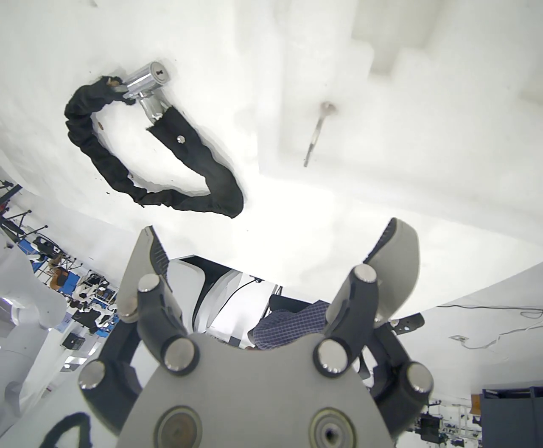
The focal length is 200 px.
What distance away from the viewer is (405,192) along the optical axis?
126 mm

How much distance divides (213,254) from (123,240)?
9.231 ft

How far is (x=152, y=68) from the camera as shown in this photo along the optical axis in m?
0.150

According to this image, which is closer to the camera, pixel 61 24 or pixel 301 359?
pixel 301 359

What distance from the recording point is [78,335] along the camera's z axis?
4909mm

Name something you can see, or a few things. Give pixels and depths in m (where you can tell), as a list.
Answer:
- lock cylinder (149, 78): 0.153 m
- white foam tray (381, 106): 0.113 m
- key (318, 131)

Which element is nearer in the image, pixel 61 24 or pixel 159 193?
pixel 61 24

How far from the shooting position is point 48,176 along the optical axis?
391 mm

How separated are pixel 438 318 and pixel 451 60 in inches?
80.68

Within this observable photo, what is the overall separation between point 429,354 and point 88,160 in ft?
10.211

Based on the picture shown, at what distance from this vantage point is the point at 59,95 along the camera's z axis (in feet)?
0.707

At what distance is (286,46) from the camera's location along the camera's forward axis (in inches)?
4.83

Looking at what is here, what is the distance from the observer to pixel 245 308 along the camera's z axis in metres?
3.083

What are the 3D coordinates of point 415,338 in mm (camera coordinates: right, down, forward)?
(1461, 1185, 1801)

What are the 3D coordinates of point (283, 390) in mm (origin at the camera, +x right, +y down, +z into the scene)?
(5, 45, 50)

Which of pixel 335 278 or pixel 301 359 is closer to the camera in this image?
pixel 301 359

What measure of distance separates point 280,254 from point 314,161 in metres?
0.191

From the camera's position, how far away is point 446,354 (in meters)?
1.885
